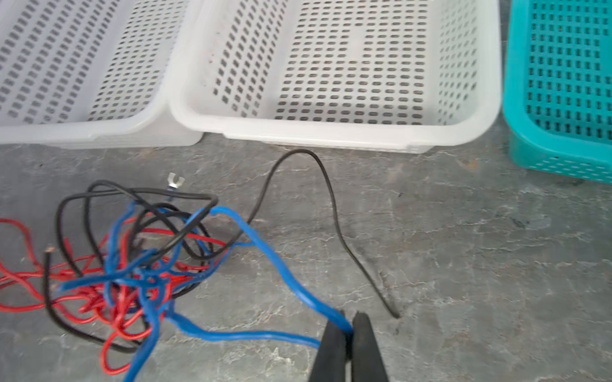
point [91, 326] distance from lens: 13.4 inches
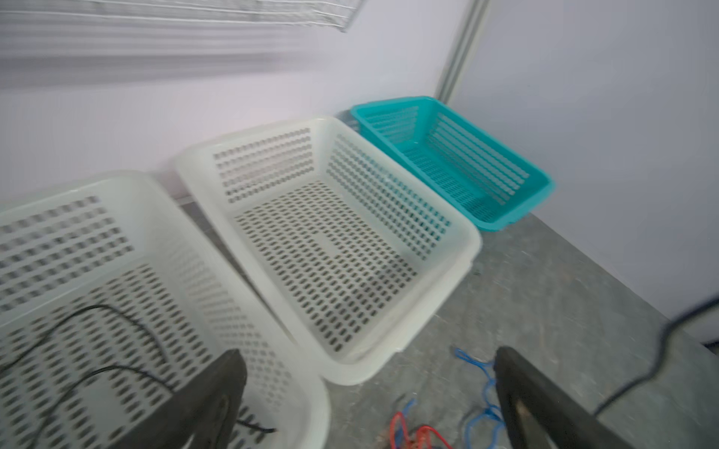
point [536, 322] distance from lens: 15.4 inches
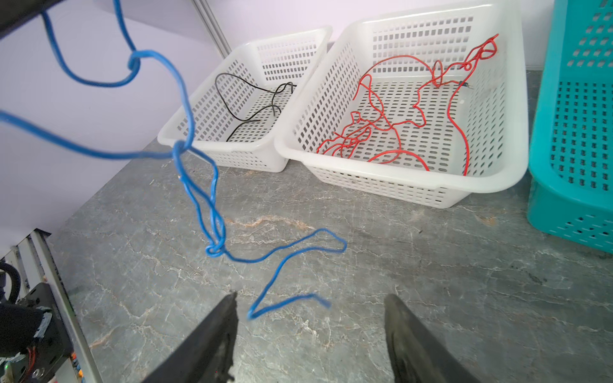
point [87, 75] distance from lens: 21.0 inches
